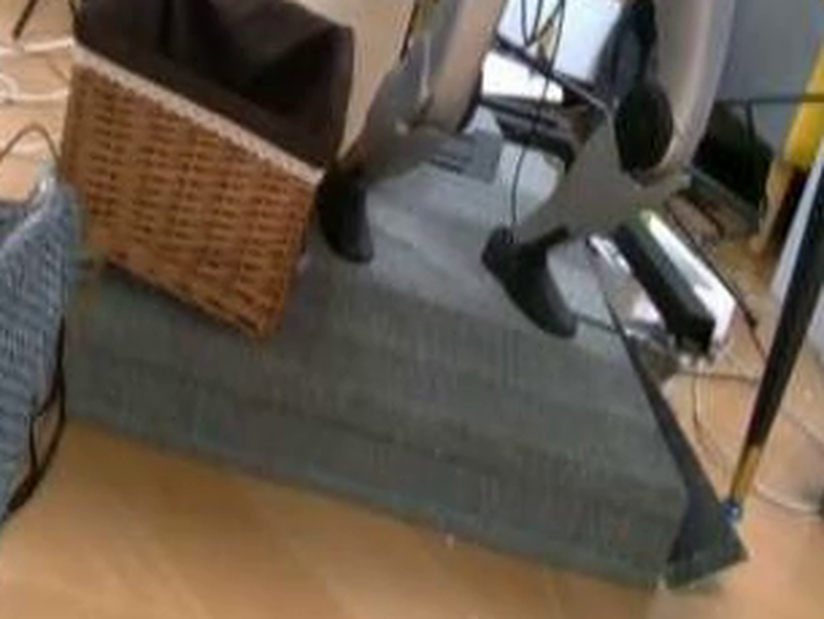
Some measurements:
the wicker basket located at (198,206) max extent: 0.289 m
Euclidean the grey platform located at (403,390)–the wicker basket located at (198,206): 0.299 m
